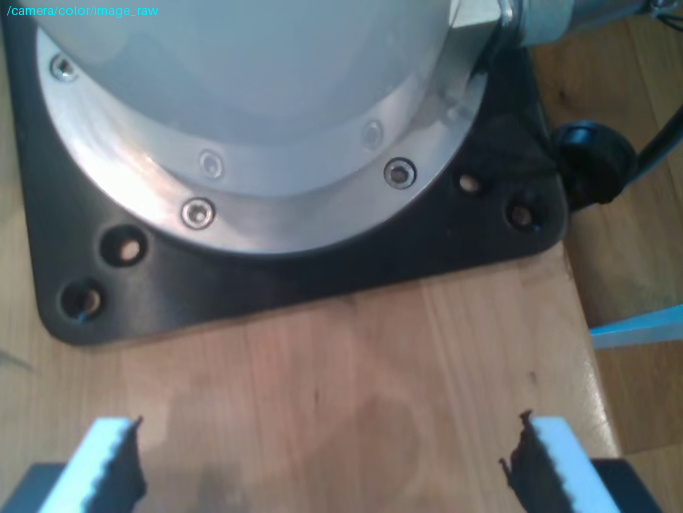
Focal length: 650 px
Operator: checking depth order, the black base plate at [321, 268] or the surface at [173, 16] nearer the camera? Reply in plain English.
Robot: The closer one is the surface at [173, 16].
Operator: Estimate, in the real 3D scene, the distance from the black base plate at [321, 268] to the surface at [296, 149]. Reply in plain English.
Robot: It comes to 6.1 cm.
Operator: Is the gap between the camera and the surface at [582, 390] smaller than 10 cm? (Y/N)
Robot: N
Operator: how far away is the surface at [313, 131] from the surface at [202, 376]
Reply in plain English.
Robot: Roughly 9.5 cm in a straight line.
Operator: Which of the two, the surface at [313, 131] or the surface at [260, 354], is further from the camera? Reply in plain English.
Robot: The surface at [260, 354] is further.
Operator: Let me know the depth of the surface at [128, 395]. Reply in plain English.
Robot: Roughly 17.6 cm from the viewpoint.
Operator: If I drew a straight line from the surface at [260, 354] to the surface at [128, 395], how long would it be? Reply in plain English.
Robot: The distance is about 3.7 cm.
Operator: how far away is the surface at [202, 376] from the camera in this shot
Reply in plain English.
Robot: 17.7 cm or so.
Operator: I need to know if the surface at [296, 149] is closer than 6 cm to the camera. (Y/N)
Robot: N
